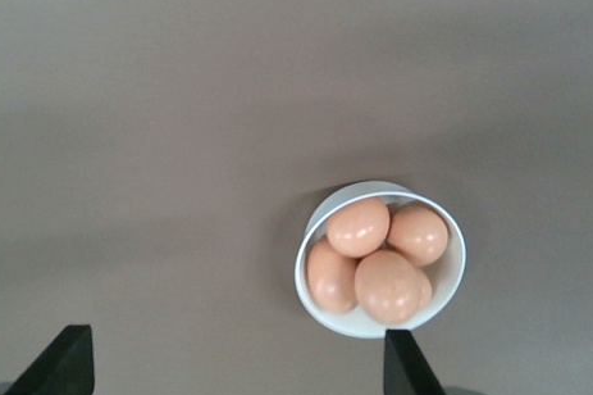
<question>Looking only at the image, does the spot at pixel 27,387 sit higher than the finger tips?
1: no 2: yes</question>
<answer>1</answer>
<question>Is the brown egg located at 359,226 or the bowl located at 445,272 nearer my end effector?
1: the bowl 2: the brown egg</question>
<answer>2</answer>
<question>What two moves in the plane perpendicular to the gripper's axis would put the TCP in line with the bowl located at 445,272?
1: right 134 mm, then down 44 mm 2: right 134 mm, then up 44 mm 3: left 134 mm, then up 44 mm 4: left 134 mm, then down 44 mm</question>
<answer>1</answer>
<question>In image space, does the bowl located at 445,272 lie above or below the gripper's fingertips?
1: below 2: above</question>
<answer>2</answer>
